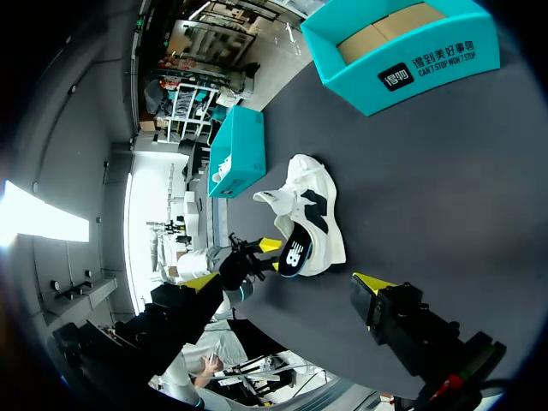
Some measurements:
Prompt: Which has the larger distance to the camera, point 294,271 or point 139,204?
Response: point 139,204

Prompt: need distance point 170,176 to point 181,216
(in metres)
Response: 0.99

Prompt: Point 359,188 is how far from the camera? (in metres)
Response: 0.35

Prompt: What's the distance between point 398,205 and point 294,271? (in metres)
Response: 0.23

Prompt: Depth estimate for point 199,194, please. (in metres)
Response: 1.98

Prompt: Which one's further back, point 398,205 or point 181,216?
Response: point 181,216

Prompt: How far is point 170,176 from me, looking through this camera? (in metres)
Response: 3.57

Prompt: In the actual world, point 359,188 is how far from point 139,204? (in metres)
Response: 4.99

